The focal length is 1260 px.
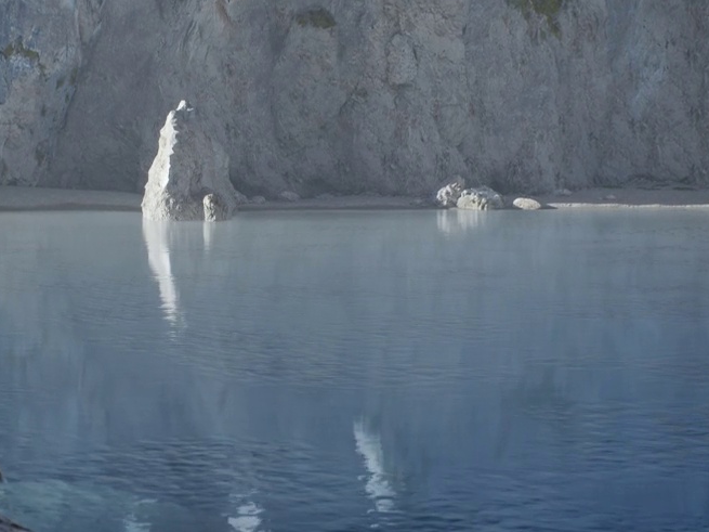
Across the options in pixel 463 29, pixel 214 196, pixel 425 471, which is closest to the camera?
pixel 425 471

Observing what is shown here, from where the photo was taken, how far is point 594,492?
12306 millimetres

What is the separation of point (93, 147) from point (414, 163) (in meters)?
17.3

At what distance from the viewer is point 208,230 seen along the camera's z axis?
150 feet

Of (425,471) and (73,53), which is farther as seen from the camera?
(73,53)

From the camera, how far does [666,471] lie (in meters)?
13.1

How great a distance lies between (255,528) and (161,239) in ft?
98.9

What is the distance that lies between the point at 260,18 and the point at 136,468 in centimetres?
5214

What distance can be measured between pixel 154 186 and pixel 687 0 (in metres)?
29.5

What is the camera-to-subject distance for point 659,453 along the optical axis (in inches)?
542

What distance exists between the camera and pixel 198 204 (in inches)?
2072

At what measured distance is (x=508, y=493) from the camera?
12.3 meters

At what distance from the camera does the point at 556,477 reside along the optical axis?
42.0 ft

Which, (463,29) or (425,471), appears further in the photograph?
(463,29)

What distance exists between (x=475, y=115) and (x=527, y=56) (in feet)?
13.2

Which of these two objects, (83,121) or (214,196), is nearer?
(214,196)

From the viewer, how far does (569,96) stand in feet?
213

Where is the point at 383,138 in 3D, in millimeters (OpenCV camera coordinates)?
(1426, -6338, 62621)

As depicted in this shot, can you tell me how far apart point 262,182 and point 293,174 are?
1670 mm

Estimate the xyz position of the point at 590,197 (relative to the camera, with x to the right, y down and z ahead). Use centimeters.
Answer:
(1121, -327, 6129)

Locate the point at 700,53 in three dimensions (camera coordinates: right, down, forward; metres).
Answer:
(17.32, -10.68, 64.92)

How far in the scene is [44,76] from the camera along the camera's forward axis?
6234 cm

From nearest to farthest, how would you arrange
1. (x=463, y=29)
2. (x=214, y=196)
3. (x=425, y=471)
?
1. (x=425, y=471)
2. (x=214, y=196)
3. (x=463, y=29)
